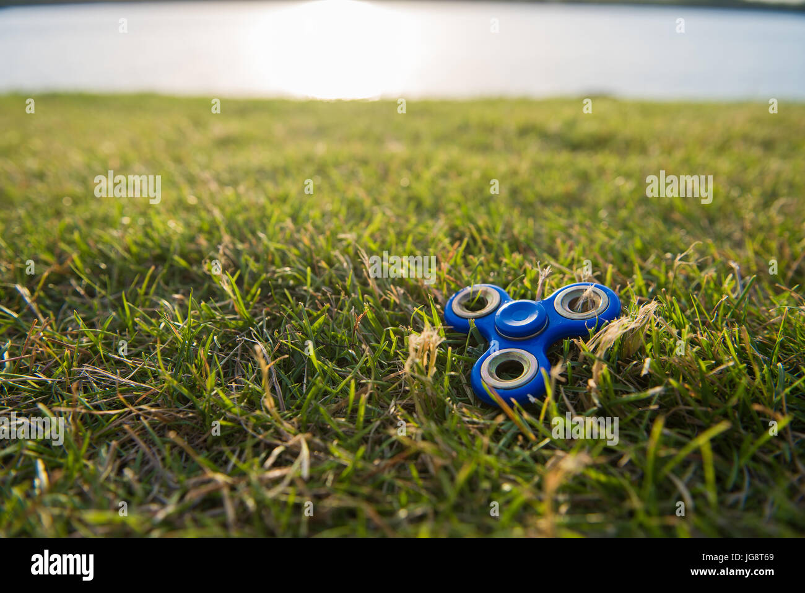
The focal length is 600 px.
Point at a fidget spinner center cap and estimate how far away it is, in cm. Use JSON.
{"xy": [521, 319], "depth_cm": 24.0}
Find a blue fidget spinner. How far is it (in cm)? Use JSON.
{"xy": [525, 332], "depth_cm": 23.2}
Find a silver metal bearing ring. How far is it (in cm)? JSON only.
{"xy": [509, 357], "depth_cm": 23.0}
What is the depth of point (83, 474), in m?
0.205
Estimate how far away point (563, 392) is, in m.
0.223
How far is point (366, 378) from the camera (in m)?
0.241
